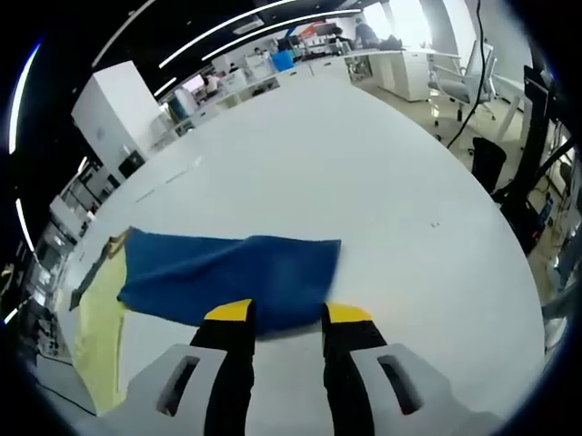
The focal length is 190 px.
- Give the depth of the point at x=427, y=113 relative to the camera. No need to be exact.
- ~1.5 m.
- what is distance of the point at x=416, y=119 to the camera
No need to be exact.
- ~1.5 m.
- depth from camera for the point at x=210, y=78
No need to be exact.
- ~3.4 m.
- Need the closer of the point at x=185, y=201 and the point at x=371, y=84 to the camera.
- The point at x=185, y=201.
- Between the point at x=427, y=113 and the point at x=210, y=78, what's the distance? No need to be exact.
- ~4.4 m.
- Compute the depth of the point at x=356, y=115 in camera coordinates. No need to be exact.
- ~0.3 m.
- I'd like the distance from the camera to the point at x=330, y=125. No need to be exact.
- ~0.3 m.
